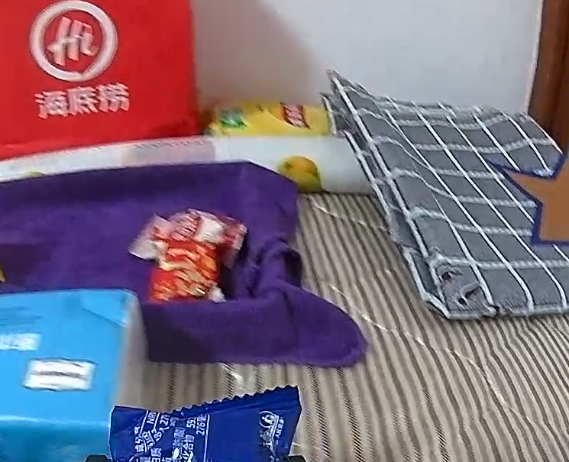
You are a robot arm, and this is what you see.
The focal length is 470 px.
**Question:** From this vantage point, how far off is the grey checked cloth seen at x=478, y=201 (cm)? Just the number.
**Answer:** 40.1

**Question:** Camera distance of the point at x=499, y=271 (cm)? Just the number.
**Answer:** 31.8

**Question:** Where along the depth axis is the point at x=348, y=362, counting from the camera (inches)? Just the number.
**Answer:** 10.2

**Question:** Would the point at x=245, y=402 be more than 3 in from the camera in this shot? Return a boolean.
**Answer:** True

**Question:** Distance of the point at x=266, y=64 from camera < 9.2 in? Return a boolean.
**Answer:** False

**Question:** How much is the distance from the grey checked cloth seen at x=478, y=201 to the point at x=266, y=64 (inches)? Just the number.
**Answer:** 11.6

